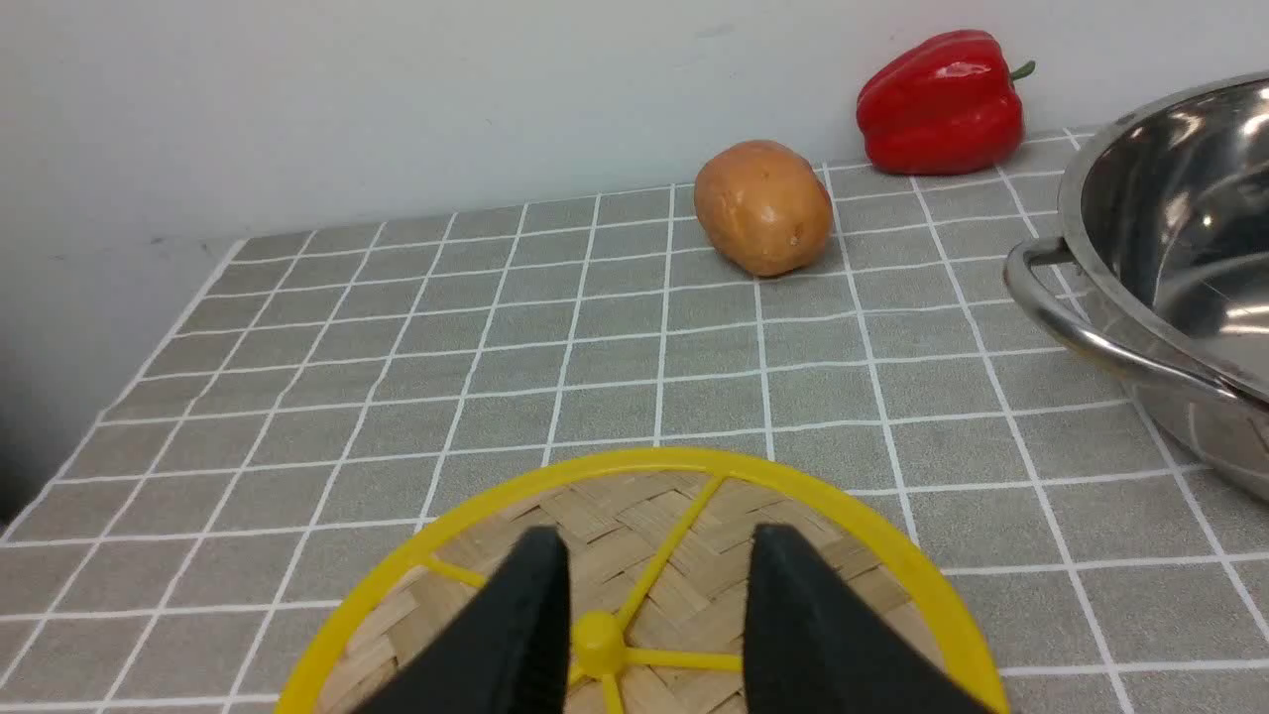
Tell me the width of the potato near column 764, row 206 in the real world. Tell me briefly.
The real-world width of the potato near column 764, row 206 is close to 61 mm.
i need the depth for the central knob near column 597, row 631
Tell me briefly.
The central knob near column 597, row 631 appears at a camera distance of 253 mm.
